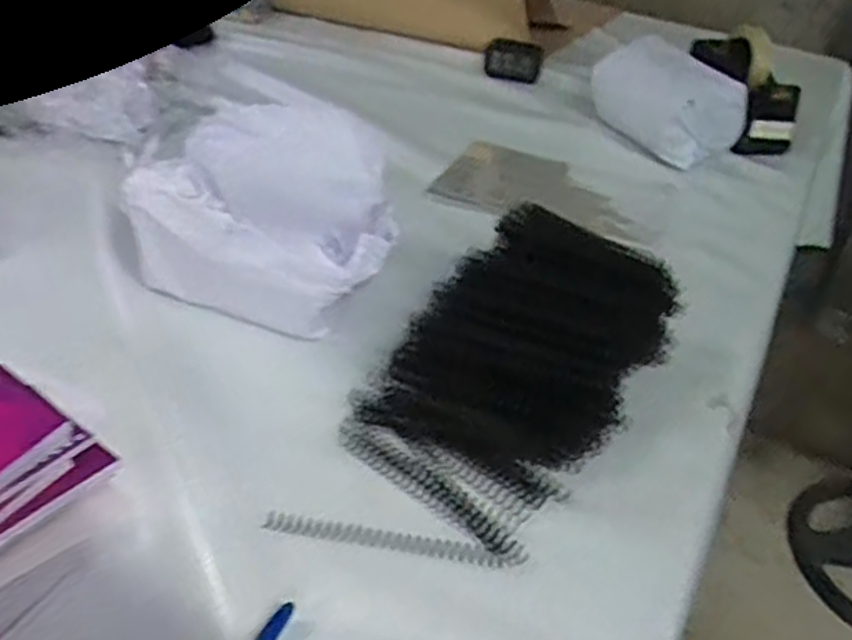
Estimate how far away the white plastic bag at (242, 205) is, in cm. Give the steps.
Edges: (129, 219), (394, 219)
True span ≈ 23.5 cm
Span in pixels = 394 - 129 = 265 px
Focal length ≈ 770 px
Depth = focal length * true span / span in pixels = 770 * 23.5 / 265 = 68.3 cm
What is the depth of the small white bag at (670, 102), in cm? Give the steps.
Edges: (596, 62), (736, 142)
True span ≈ 21.1 cm
Span in pixels = sqrt((736 - 596)^2 + (142 - 62)^2) = 161 px
Depth = focal length * true span / span in pixels = 770 * 21.1 / 161 = 100.9 cm
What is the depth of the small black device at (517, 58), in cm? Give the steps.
Edges: (483, 61), (543, 61)
True span ≈ 9.3 cm
Span in pixels = 543 - 483 = 60 px
Depth = focal length * true span / span in pixels = 770 * 9.3 / 60 = 119.4 cm
